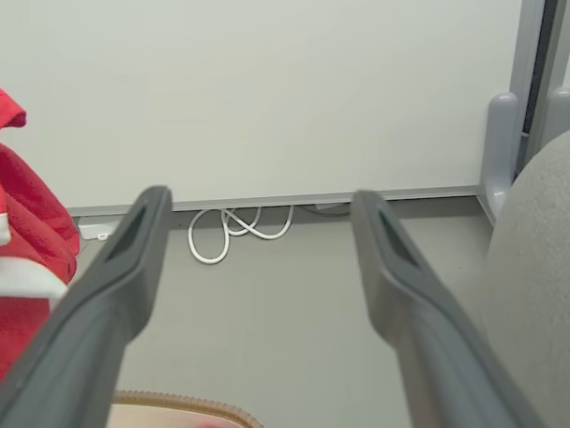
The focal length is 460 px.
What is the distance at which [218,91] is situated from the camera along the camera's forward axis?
692 mm

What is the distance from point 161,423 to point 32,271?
302 millimetres

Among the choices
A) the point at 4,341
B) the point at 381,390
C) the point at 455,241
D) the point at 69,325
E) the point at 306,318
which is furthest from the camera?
the point at 455,241

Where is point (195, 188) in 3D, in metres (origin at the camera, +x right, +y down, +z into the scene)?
(-0.161, -0.047, 0.810)

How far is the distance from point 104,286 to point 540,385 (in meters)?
0.366

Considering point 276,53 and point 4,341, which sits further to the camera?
point 276,53

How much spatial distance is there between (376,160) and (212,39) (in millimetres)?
321

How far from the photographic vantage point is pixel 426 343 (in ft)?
0.233

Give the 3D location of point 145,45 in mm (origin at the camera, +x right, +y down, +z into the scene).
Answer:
(-207, -249, 652)

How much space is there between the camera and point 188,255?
83.6cm

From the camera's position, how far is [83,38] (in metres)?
0.652

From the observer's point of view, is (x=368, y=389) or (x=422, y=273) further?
(x=368, y=389)

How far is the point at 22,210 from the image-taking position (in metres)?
0.226

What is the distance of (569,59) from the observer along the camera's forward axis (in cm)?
63.3

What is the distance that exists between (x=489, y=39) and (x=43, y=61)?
65.9 cm

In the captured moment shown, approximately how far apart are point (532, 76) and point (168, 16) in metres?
0.528

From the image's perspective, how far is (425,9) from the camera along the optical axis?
0.599m

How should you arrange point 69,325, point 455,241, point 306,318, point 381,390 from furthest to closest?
point 455,241, point 306,318, point 381,390, point 69,325

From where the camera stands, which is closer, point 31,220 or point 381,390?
point 31,220

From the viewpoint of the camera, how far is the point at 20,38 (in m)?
0.656

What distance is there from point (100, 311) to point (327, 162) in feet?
2.297

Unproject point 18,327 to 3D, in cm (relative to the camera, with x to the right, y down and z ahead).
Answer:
(-13.0, 5.5, 22.0)

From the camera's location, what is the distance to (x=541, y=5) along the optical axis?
1.935ft
